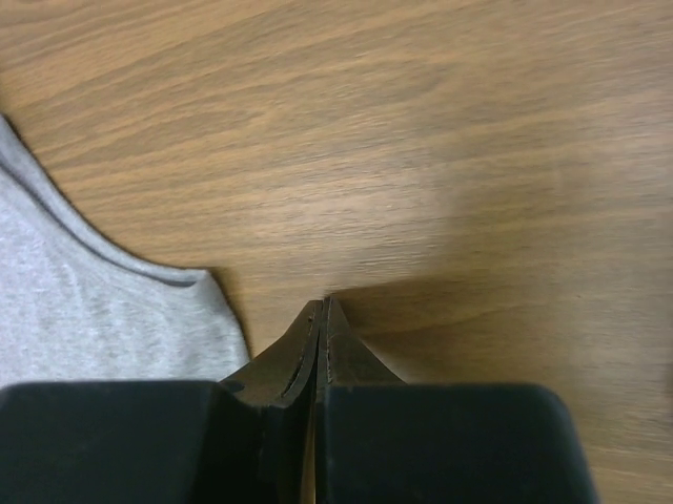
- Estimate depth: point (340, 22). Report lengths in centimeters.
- About 13.1 centimeters.
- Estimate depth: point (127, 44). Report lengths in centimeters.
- About 16.5 centimeters.
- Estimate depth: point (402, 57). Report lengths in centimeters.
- About 12.6 centimeters.
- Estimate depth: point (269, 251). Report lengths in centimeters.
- About 15.9 centimeters.
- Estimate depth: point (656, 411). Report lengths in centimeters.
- About 11.9 centimeters.
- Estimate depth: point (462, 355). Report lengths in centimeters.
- About 13.8 centimeters.
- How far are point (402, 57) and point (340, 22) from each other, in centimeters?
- About 2.4 centimeters.
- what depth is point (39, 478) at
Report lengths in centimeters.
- About 3.0 centimeters.
